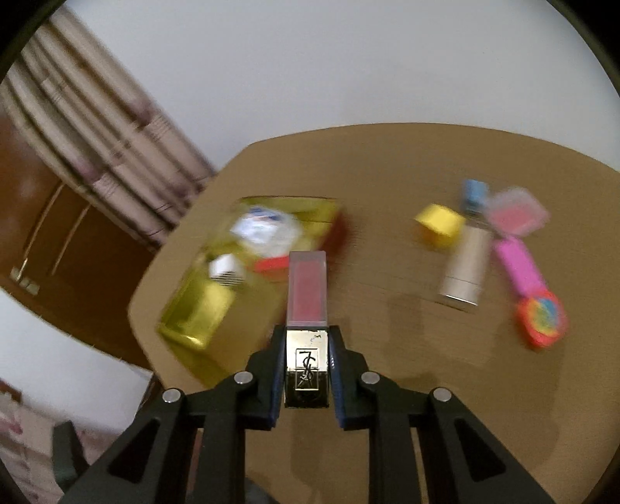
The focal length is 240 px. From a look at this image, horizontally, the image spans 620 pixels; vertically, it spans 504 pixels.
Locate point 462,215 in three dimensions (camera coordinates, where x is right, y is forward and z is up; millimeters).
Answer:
(163, 209, 56)

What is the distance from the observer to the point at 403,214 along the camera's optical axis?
0.245m

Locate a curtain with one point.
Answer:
(97, 147)

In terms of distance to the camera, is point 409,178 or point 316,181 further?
point 316,181

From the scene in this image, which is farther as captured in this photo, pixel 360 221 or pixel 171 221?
pixel 171 221

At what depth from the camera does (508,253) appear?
0.156 metres

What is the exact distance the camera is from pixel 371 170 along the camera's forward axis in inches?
12.17

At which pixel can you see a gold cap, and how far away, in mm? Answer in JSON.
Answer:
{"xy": [307, 368], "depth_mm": 101}

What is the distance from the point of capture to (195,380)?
0.793 ft

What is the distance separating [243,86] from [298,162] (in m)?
0.269

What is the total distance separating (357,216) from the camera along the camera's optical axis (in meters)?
0.274

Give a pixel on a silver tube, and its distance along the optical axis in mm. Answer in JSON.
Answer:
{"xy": [465, 268], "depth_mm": 182}

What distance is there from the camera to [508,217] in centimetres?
16.3

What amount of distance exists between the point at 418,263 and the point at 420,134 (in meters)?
0.246

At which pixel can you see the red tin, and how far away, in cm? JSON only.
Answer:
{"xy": [186, 326], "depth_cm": 30.3}

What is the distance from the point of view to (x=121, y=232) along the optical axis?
824 mm

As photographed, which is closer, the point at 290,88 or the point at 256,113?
the point at 290,88

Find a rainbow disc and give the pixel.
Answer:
[541, 318]

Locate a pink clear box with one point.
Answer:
[517,211]

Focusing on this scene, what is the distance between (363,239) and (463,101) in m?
0.289

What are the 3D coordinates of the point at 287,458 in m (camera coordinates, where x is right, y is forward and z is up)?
(-0.017, 0.156, -0.162)

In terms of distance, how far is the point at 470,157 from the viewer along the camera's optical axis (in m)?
0.244

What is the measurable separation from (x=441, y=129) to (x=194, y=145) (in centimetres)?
83.8
